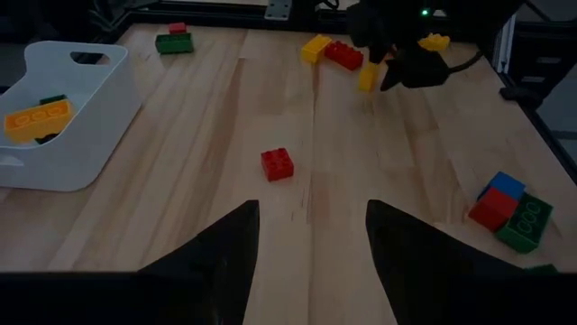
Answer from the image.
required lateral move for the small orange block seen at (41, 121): left
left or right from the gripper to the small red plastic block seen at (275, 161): left
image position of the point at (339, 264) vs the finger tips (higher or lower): lower
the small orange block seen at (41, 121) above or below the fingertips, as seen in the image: above
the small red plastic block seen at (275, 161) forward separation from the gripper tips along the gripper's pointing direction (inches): 9
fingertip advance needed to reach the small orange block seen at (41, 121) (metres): 0.23
